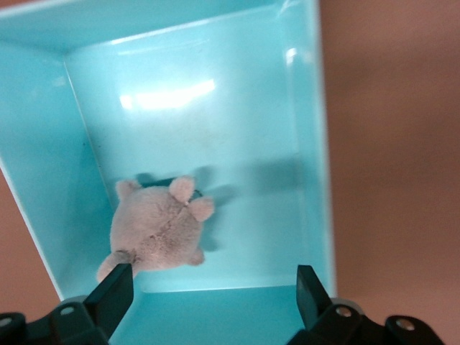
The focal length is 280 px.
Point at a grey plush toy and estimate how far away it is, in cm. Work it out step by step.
Pixel: (157, 226)
Endpoints: (151, 187), (157, 269)
Size in the image = √((157 - 151)² + (269 - 187)²) = 82 px
Actual size ≈ 7.9 cm
Distance = focal length × actual size / size in the image = 280 × 7.9 / 82 = 27.0 cm
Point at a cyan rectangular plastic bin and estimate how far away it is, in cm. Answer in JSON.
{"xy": [151, 91], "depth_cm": 27.8}
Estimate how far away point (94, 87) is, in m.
0.283
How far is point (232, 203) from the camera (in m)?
0.307
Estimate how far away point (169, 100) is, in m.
0.278
